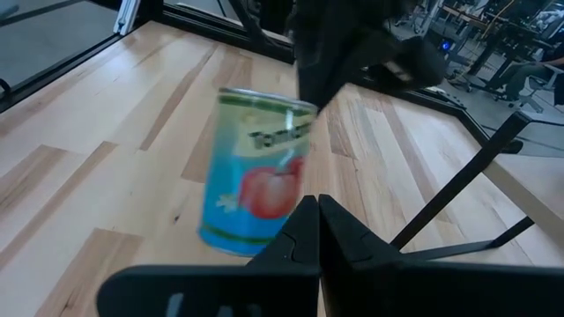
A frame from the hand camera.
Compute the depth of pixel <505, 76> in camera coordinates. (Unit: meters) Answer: about 3.738 meters
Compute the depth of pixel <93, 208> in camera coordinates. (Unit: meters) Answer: about 0.237 meters
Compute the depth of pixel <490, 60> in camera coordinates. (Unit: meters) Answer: about 3.901 meters
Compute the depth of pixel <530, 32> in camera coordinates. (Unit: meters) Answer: about 3.591 meters
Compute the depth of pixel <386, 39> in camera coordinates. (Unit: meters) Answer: about 0.205 meters
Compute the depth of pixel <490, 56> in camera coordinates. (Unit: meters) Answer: about 3.894 meters
